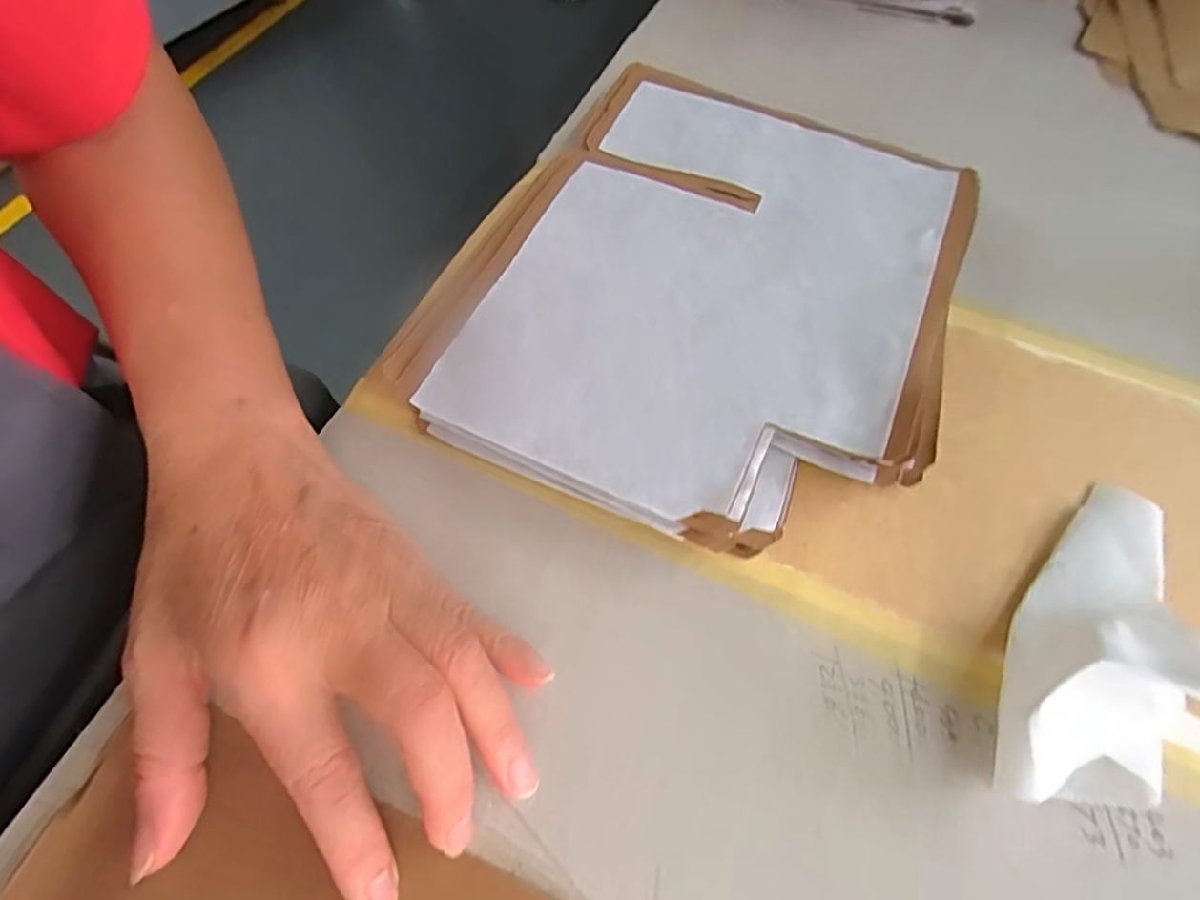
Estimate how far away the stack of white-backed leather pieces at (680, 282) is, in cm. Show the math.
Endpoints: (450, 289), (937, 444)
True size ~ 24.3 cm
Size in pixels = sqrt((937 - 450)**2 + (444 - 289)**2) = 511 px
Focal length ~ 630 px
Depth = focal length * true size / size in pixels = 630 * 24.3 / 511 = 30.0 cm
